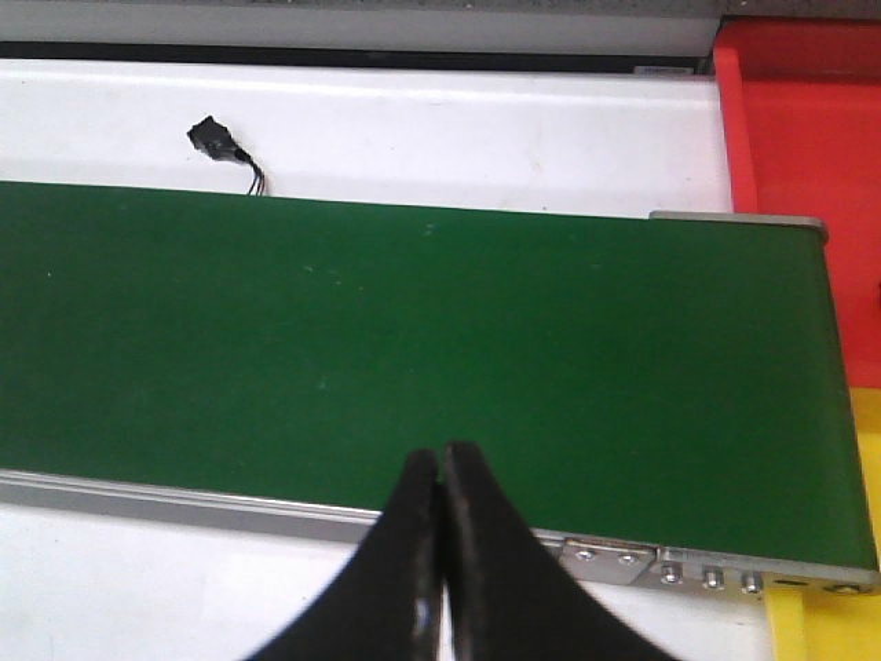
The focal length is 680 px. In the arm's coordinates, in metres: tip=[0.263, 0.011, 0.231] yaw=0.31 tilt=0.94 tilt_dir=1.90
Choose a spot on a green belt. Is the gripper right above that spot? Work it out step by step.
Green belt: at (413, 344)
Spot straight below the gripper: (467, 636)
Offset right in the image ~ -0.019 m
Offset up in the image ~ 0.112 m
Image right, in the arm's axes = (cos(yaw), sin(yaw)) = (cos(0.31), sin(0.31)) = (0.952, 0.305)
Image up, in the arm's axes = (-sin(yaw), cos(yaw)) = (-0.305, 0.952)
Move = offset right * image right + offset up * image up = -0.019 * (0.952, 0.305) + 0.112 * (-0.305, 0.952) = (-0.052, 0.101) m
Goal = tip + move = (0.263, 0.011) + (-0.052, 0.101) = (0.211, 0.112) m
Distance to move = sqrt((-0.052)**2 + 0.101**2) = 0.114 m
Lined up (within 0.02 m)? 0.114 >= 0.02, so no
